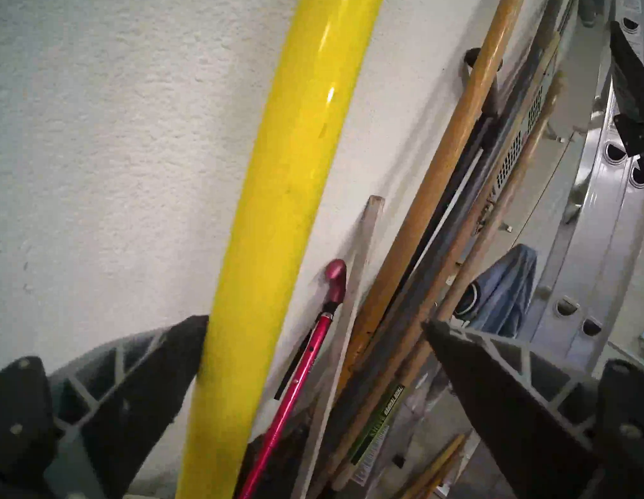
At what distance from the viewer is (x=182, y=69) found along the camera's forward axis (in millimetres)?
181

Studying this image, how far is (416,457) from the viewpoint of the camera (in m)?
1.114

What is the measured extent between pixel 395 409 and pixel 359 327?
1.018ft

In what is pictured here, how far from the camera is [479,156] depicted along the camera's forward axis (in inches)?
24.40

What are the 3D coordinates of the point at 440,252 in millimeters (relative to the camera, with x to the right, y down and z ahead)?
(243, 7, 623)

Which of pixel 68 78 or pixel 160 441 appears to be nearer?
pixel 68 78

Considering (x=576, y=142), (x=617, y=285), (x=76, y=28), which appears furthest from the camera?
(x=576, y=142)

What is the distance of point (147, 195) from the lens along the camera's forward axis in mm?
208

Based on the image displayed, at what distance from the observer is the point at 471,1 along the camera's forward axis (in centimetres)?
38.3

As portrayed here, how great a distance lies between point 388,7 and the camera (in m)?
0.279

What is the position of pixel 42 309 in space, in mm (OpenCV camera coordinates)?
(-192, 42, 184)

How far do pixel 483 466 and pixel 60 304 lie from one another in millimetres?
764

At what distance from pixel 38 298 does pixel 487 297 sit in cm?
116.2

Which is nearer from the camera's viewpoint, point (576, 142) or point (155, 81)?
point (155, 81)

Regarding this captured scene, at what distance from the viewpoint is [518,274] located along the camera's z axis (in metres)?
1.011

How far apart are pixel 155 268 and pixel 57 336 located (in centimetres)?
8.9

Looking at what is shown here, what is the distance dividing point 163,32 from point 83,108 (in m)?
0.064

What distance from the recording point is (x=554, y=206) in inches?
92.41

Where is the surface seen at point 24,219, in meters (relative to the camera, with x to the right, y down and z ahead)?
(-0.173, -0.017, 0.153)

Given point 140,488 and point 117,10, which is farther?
point 140,488

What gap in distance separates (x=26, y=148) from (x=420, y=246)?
2.038 feet

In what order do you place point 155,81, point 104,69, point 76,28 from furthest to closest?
point 155,81 → point 104,69 → point 76,28

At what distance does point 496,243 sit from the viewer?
8.319 ft
